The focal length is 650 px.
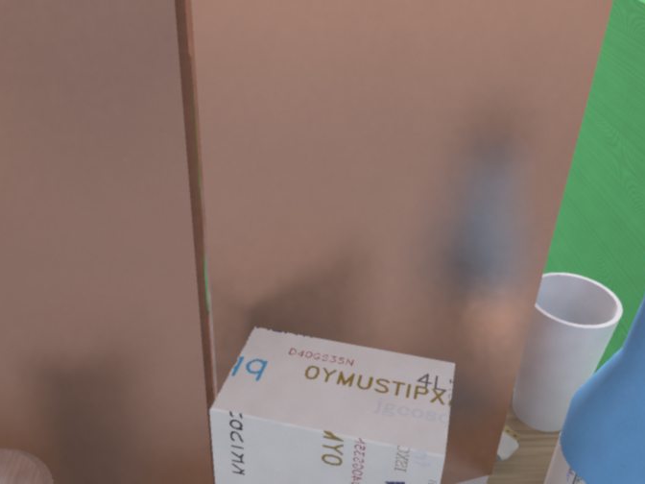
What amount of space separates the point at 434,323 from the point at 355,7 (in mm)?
178

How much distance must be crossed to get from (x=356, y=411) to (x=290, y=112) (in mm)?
126

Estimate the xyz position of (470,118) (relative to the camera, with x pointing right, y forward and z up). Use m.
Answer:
(0.068, 0.295, 0.057)

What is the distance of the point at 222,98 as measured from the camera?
258 mm

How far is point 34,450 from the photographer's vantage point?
358mm

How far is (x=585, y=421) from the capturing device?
1.000ft

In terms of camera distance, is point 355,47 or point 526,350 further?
point 526,350

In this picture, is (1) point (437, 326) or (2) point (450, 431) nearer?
(1) point (437, 326)

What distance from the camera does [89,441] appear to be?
13.82 inches

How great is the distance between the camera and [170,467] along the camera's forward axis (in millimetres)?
358

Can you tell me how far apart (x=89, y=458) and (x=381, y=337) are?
172 mm

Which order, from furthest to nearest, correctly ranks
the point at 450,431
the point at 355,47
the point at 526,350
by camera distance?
1. the point at 526,350
2. the point at 450,431
3. the point at 355,47

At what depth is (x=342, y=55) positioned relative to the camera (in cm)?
26.2

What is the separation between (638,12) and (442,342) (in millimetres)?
793

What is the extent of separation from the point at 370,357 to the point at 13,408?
0.621ft

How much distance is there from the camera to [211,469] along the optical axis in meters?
0.36

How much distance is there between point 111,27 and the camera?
0.24m

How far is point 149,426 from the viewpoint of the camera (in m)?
0.34

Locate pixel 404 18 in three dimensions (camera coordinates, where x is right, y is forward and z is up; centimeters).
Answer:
(3.3, 26.2, 9.0)

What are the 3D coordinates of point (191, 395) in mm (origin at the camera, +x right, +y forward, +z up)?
(-65, 328, -77)

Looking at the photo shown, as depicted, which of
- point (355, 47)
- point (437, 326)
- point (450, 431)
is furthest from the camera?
point (450, 431)

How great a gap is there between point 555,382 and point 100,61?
0.37m
